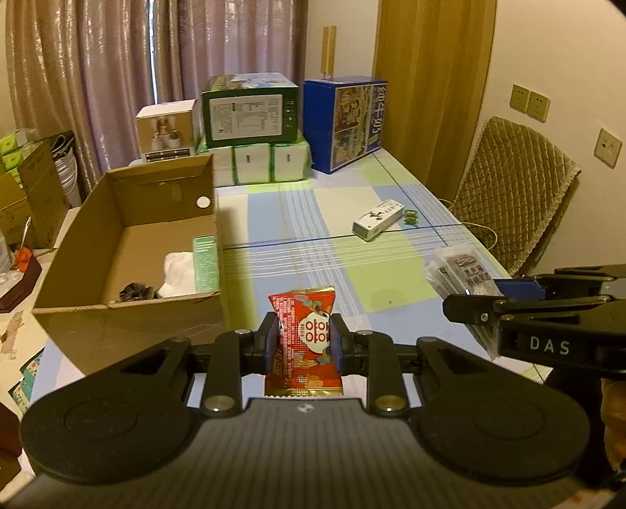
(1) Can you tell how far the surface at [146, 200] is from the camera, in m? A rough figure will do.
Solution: Its depth is about 0.49 m.
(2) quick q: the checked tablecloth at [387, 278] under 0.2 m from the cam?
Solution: No
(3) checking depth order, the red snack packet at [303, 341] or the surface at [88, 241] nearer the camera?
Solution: The red snack packet at [303, 341], by the look of it.
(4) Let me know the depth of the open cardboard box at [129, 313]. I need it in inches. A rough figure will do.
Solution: 9 in, roughly.
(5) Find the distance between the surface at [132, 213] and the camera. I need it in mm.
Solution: It's 501 mm away.
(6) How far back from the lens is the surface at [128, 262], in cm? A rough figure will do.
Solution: 44 cm.
